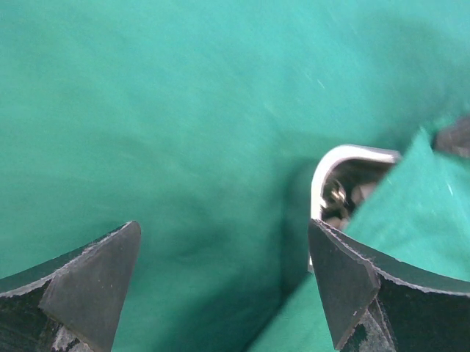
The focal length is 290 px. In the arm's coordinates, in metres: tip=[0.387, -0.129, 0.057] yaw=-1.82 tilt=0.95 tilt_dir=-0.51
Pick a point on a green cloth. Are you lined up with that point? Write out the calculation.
Green cloth: pixel (185, 119)
Going straight down, the gripper lands at: (203, 219)
Offset right in the picture ≈ -0.014 m
Offset up in the picture ≈ 0.066 m
Picture right, in the arm's axes = (cos(yaw), sin(yaw)) = (cos(-1.82), sin(-1.82)) = (-0.247, -0.969)
Picture up, in the arm's axes = (-sin(yaw), cos(yaw)) = (0.969, -0.247)
Move = offset right × picture right + offset up × picture up = -0.014 × (-0.247, -0.969) + 0.066 × (0.969, -0.247) = (0.067, -0.003) m
Goal = tip + move = (0.387, -0.129) + (0.067, -0.003) = (0.454, -0.132) m
Length of the move = √(0.067² + (-0.003)²) = 0.067 m
Lined up (within 0.02 m)? 0.067 ≥ 0.02, so no
